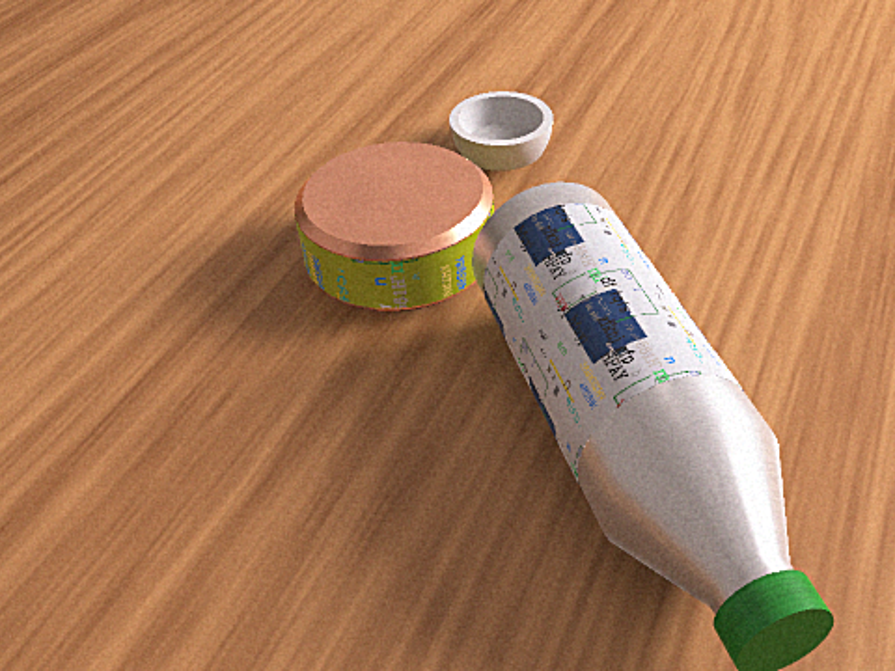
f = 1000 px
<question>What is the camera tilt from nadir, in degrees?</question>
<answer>approx. 48 degrees</answer>
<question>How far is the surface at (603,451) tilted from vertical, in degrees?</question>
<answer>approx. 31 degrees</answer>
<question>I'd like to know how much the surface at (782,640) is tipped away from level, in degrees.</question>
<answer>approx. 90 degrees</answer>
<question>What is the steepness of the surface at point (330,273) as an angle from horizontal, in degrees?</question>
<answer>approx. 90 degrees</answer>
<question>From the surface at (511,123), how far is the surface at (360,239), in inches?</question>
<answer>approx. 6 inches</answer>
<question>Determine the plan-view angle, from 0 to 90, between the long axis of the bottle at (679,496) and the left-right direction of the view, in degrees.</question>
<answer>approx. 74 degrees</answer>
